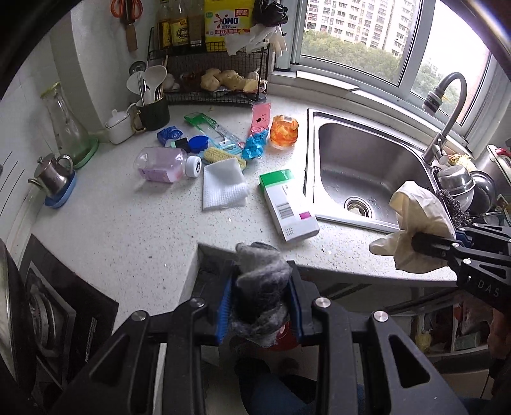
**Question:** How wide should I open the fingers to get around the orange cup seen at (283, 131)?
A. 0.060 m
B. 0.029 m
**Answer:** A.

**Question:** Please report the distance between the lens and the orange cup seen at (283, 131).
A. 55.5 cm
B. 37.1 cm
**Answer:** B.

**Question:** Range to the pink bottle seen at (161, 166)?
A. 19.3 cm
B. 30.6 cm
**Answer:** B.

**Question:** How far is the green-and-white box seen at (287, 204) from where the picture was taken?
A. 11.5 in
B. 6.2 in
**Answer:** A.

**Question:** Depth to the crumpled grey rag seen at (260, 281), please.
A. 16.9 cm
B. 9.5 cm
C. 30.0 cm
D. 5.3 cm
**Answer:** B.

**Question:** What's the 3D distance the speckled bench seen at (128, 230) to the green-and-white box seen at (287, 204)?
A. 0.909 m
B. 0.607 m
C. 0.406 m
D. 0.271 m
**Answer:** D.

